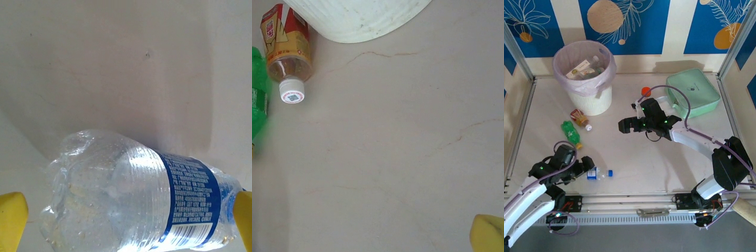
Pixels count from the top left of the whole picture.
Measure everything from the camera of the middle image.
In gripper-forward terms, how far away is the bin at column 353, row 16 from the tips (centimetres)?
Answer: About 21.7 centimetres, forward only.
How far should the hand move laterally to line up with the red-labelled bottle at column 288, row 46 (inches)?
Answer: Close to 3.2 inches to the left.
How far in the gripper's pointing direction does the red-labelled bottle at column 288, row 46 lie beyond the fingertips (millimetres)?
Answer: 239 millimetres more.
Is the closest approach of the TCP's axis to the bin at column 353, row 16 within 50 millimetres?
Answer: no
